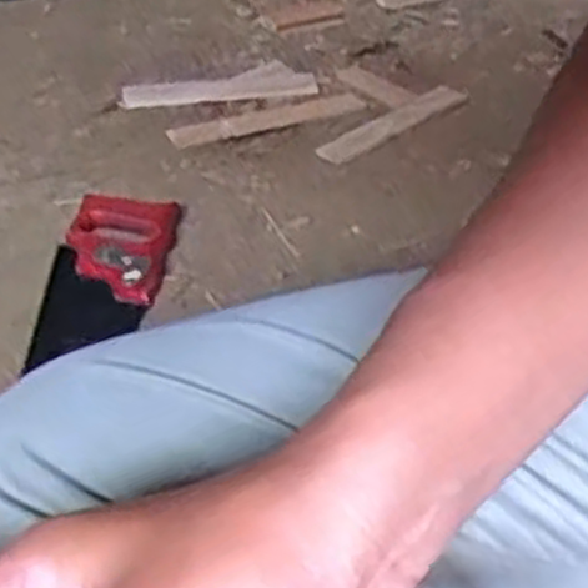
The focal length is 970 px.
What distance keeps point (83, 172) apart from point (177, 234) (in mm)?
160

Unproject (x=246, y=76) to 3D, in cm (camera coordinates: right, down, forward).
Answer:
(-5.3, -24.3, 111.2)

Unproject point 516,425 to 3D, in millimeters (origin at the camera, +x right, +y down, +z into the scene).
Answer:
(63, 37, 270)

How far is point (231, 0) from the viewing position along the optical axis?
4.150 feet

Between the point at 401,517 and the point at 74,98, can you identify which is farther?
the point at 74,98

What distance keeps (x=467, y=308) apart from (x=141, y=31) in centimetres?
103.7

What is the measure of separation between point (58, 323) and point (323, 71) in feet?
1.608

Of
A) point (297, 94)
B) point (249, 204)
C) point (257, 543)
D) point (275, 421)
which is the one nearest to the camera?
point (257, 543)

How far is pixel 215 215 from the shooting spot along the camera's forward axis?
0.877 m

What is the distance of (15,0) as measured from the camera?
1.246 m

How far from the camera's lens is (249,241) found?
2.795ft

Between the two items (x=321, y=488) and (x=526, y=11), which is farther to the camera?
(x=526, y=11)

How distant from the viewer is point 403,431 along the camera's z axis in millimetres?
246

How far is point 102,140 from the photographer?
1013mm

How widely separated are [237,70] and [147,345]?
790 millimetres

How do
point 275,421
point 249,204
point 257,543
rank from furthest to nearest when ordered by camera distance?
point 249,204, point 275,421, point 257,543

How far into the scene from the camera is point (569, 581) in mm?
343

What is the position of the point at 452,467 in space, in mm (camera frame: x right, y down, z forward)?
(42, 46, 254)

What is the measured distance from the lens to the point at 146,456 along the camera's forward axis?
1.144 ft

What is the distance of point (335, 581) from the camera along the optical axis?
9.01 inches

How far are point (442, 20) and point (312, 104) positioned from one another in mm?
293

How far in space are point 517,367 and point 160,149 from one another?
74.7 centimetres

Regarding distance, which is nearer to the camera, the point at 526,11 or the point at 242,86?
the point at 242,86
